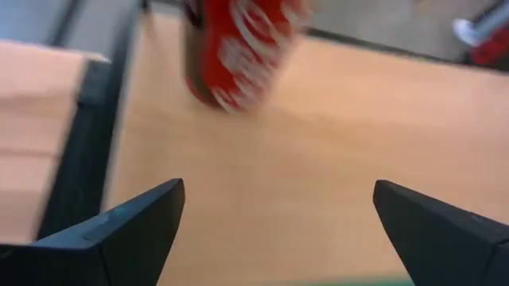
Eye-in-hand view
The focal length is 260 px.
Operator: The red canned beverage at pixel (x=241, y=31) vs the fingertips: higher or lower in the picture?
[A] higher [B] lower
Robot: [A]
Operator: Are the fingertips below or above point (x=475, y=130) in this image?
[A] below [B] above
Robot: [A]
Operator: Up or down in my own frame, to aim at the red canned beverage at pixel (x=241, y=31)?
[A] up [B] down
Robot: [A]
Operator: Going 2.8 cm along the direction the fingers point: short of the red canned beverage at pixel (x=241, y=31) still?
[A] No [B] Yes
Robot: [B]
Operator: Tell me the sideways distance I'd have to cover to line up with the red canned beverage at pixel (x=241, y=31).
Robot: 1.8 cm left
